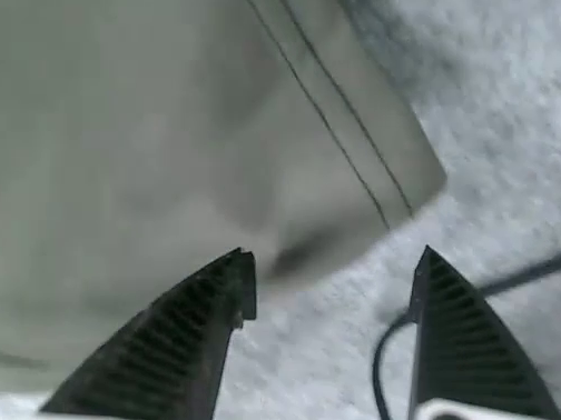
Which one is less deep in the scene, the point at [19, 239] or the point at [523, 40]?
the point at [523, 40]
What's the z-distance of the olive shirt @ [130, 102] from the camera?
about 15.0cm
checking depth order, the point at [427, 397] or the point at [255, 15] nearer the camera?
the point at [427, 397]
When you look at this picture and think about how far things are from the camera, which would you say is nearer, the point at [66, 343] or the point at [219, 147]?
the point at [219, 147]
Work out how far the point at [367, 363] is from the camera's viewpoint.
about 19.3cm
